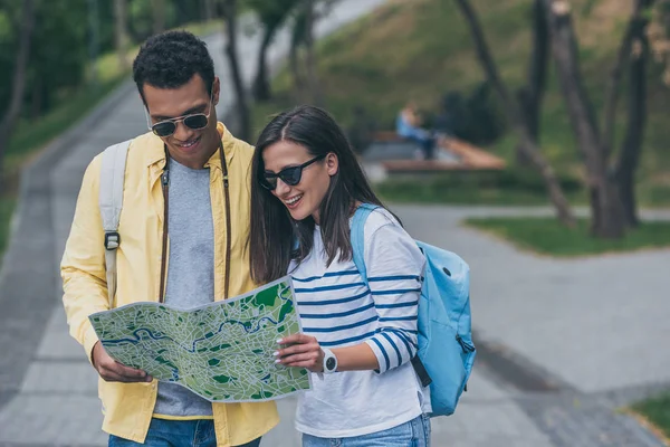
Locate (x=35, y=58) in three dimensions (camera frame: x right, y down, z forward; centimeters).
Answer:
(-830, -456, 3378)

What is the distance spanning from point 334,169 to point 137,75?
0.57 metres

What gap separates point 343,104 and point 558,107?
565 cm

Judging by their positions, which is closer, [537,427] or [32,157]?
[537,427]

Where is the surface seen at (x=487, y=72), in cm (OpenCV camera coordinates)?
(218, -216, 1745)

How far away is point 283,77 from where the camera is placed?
35.6 metres

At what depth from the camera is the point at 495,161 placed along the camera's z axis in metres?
24.3

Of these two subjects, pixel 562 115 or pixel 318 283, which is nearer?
pixel 318 283

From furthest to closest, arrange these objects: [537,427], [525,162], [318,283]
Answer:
[525,162] → [537,427] → [318,283]

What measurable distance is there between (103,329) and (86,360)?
6.20m

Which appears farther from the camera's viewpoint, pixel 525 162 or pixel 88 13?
pixel 88 13

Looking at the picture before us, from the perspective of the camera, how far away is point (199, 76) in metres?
3.16

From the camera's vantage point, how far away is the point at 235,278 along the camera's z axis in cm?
326

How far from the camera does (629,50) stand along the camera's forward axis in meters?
16.1

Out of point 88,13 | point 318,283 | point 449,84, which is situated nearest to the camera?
point 318,283

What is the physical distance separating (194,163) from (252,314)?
0.56 meters

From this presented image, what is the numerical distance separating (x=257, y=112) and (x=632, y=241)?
1668 cm

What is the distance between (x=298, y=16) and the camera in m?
24.9

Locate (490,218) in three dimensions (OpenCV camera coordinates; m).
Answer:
(2.37, -0.08, 18.58)

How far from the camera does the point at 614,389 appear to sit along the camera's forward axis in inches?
326

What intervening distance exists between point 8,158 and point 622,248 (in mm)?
17166

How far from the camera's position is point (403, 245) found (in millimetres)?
3096

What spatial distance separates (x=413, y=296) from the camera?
3.10 meters
